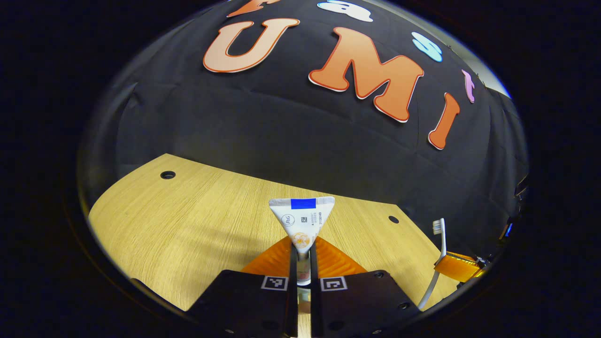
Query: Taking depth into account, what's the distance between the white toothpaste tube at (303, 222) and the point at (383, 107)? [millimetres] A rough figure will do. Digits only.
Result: 508
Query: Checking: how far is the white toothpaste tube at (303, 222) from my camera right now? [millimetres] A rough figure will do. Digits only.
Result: 111
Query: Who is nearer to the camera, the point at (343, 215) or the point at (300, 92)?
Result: point at (300, 92)
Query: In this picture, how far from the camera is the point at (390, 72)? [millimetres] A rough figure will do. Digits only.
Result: 341
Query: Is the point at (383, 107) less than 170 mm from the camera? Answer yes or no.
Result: No.
